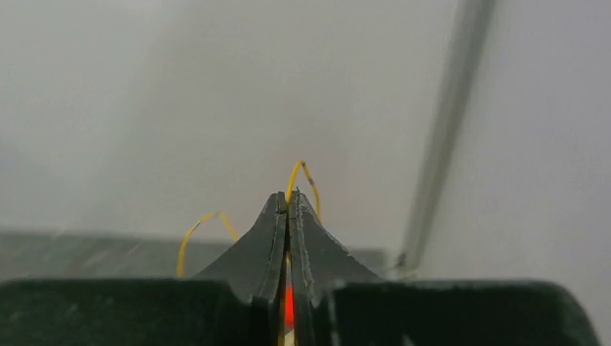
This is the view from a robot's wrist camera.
### Which lies at the greater depth: the spot at pixel x=22, y=202 or the spot at pixel x=601, y=4?
1: the spot at pixel x=22, y=202
2: the spot at pixel x=601, y=4
1

### Which lies at the greater depth: the spot at pixel x=574, y=207 or the spot at pixel x=389, y=102?
1: the spot at pixel x=574, y=207
2: the spot at pixel x=389, y=102
2

### Give me the direct distance from the spot at pixel x=603, y=86 to the spot at pixel x=574, y=207.
1: 1.8 cm
2: 3.9 cm
3: 8.6 cm
3

